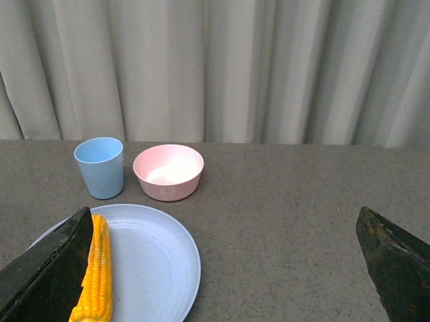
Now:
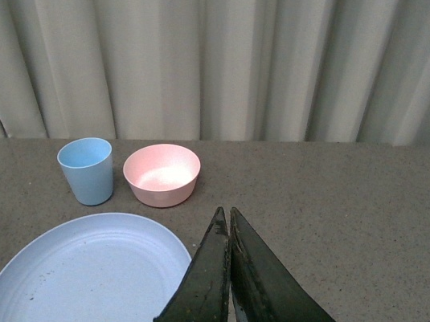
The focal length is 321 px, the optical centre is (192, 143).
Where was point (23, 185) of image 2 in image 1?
[40, 181]
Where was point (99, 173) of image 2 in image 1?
[111, 169]
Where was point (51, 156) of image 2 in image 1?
[65, 156]
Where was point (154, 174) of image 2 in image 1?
[162, 171]
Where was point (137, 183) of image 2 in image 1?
[145, 178]
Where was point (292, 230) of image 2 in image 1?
[287, 222]
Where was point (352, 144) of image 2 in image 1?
[346, 147]
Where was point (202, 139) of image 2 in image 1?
[205, 141]
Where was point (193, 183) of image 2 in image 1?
[197, 179]
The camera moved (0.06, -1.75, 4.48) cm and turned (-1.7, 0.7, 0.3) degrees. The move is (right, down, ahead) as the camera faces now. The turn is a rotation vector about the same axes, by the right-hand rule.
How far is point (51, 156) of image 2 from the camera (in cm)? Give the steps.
Match in image 1: (65, 156)
Lens distortion: small
Without the rotation = (65, 156) rotated by (1.7, -0.7, -0.3) degrees = (61, 147)
Parallax in x = 61 - 51 = 10 px
Pixels from centre = 61 - 192 = -131 px
Depth = (focal length * move right - pixels from centre * move ahead) / parallax = (321 * 0.06 - (-131) * 4.48) / 10 = (19.26 - (-586.88)) / 10 = 606.14 / 10 = 60.6 cm
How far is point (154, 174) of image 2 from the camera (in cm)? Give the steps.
Match in image 1: (162, 171)
Lens distortion: small
Without the rotation = (162, 171) rotated by (1.7, -0.7, -0.3) degrees = (158, 162)
Parallax in y = 162 - 174 = -12 px
Pixels from centre = 162 - 143 = 19 px
Depth = (focal length * move down - pixels from centre * move ahead) / parallax = (321 * (-1.75) - 19 * 4.48) / (-12) = (-561.75 - 85.12) / (-12) = -646.87 / (-12) = 53.9 cm
